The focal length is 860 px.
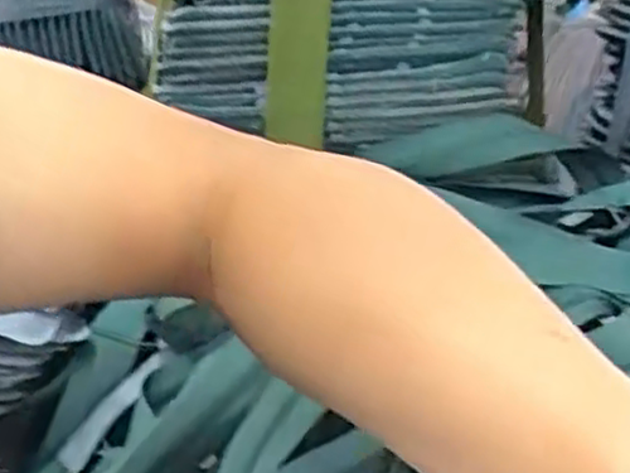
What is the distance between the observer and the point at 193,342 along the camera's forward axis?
23.86 inches

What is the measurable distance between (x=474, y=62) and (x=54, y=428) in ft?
1.41

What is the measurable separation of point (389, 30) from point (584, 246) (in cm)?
22.1

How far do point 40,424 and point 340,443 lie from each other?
0.30 meters

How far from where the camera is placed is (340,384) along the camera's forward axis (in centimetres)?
29.5

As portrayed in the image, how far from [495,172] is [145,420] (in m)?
0.33

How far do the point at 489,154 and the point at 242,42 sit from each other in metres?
0.21

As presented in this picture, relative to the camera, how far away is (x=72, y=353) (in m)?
0.64

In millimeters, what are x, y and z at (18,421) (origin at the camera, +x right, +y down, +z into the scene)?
(-218, 135, 633)

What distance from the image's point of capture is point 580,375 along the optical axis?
0.774 feet

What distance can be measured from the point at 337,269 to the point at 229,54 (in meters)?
0.42

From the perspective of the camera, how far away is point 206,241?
0.31 m

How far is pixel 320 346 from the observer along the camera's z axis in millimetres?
296

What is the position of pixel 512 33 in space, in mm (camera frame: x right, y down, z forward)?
(156, -161, 678)

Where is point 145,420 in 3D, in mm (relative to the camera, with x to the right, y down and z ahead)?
(-109, 118, 555)

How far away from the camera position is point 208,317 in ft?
1.91

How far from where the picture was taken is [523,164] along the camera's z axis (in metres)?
0.69

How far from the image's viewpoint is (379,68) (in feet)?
2.20
